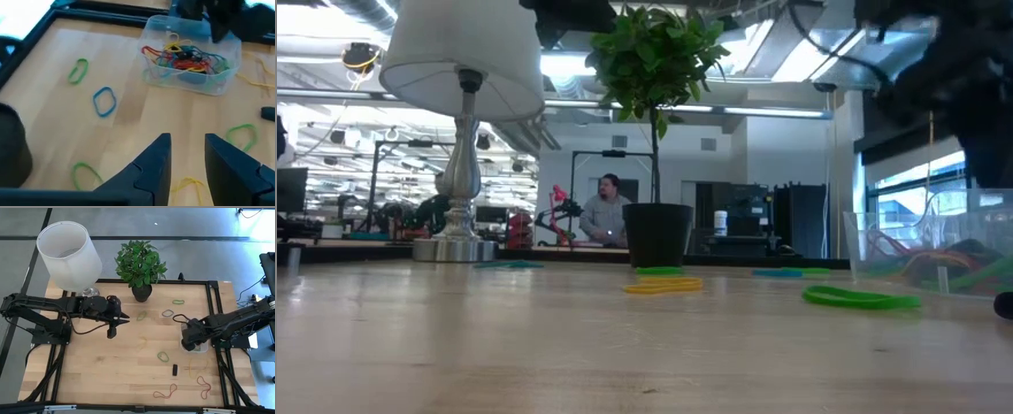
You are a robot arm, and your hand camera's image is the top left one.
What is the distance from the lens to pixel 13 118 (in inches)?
13.39

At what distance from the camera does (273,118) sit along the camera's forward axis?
1.376ft

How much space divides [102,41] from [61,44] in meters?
0.098

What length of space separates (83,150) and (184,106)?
203mm

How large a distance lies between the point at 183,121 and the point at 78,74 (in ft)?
0.807

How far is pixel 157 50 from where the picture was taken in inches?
21.46

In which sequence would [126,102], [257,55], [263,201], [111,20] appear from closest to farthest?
[263,201] → [126,102] → [257,55] → [111,20]

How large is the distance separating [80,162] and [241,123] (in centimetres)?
29.4

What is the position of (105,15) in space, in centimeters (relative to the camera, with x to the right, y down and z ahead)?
(-8.4, -23.4, 63.9)

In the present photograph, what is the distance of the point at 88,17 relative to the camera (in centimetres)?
64.0

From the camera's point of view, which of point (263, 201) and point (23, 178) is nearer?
point (263, 201)

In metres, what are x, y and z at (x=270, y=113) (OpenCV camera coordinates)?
(0.252, 0.020, 0.420)

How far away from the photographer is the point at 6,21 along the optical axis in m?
2.260

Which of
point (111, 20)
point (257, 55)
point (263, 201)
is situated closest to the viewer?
point (263, 201)

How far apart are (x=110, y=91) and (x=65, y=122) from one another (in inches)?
4.12

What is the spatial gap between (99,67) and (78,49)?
8.4 cm

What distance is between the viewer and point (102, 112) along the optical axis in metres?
0.452

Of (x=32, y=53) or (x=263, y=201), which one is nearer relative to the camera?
(x=263, y=201)

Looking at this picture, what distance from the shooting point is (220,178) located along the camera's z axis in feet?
0.264

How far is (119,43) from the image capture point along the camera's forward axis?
1.915 feet

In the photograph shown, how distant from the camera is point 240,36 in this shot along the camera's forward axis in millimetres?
325

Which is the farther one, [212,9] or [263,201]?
[212,9]

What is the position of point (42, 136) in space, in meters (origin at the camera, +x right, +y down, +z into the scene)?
(-0.163, 0.058, 0.421)
